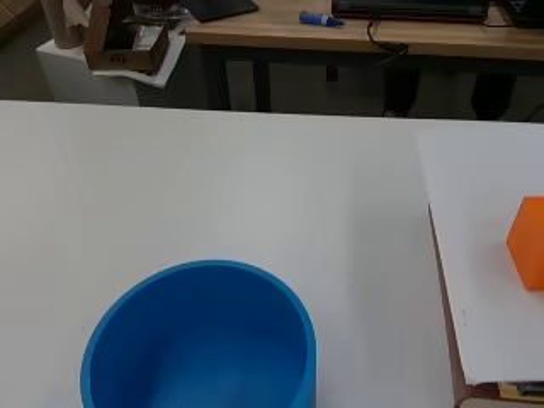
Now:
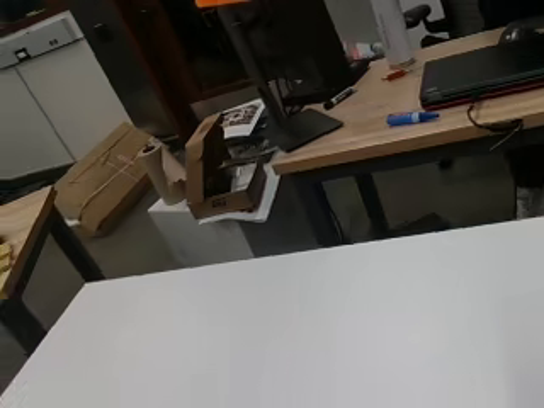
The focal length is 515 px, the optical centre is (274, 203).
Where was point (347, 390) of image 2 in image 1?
[242, 211]
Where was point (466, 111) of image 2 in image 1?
[367, 26]
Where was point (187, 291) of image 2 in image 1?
[106, 123]
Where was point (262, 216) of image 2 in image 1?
[160, 82]
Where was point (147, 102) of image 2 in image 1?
out of view
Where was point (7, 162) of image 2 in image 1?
out of view
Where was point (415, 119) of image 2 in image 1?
[323, 22]
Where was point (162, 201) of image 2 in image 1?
[53, 43]
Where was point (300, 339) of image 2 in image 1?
[207, 173]
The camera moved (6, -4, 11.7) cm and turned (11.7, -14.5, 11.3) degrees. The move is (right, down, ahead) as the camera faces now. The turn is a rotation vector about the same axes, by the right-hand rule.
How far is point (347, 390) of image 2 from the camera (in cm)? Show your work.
In image 1: (242, 211)
Lens distortion: small
Corrected for the turn = (242, 211) rotated by (-11.7, 14.5, -11.3) degrees = (387, 312)
Disparity in y = 312 - 390 = -78 px
Pixels from centre = 312 - 203 = 109 px
Depth = (focal length * move down - pixels from centre * move ahead) / disparity = (515 * (-4) - 109 * 11.7) / (-78) = (-2060 - 1275.3) / (-78) = -3335.3 / (-78) = 42.8 cm
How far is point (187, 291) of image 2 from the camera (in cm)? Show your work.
In image 1: (106, 123)
Lens distortion: small
Corrected for the turn = (106, 123) rotated by (-11.7, 14.5, -11.3) degrees = (241, 250)
Disparity in x = 241 - 187 = 54 px
Pixels from centre = 241 - 274 = -33 px
Depth = (focal length * move right - pixels from centre * move ahead) / disparity = (515 * 6 - (-33) * 11.7) / 54 = (3090 - (-386.1)) / 54 = 3476.1 / 54 = 64.4 cm
